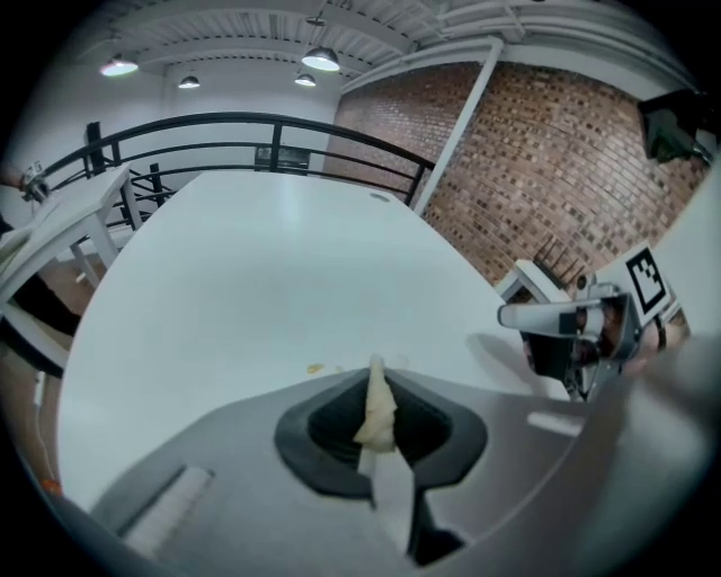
Compare the depth of pixel x=210, y=295 and the white table at pixel x=259, y=269. Which is farther? Tell me briefly.
I'd go with the white table at pixel x=259, y=269.
Distance from camera to pixel x=406, y=305: does it exceed 40 centimeters? Answer yes or no.
No
Find the depth of pixel x=286, y=198. [cm] Tell me briefly.
Pixel x=286, y=198 sits about 29.1 centimeters away.
What is the direct line distance between the white table at pixel x=259, y=269 and pixel x=210, y=295? [cm] Tell me briefly.
approx 5.4 centimeters
Given pixel x=429, y=282 and pixel x=376, y=171, return the one closer to the camera. Tell me briefly.
Pixel x=429, y=282 is the nearer one.
How far does the camera sit from pixel x=517, y=225? [cm] Tell me briefly.
100.5 centimeters, roughly.
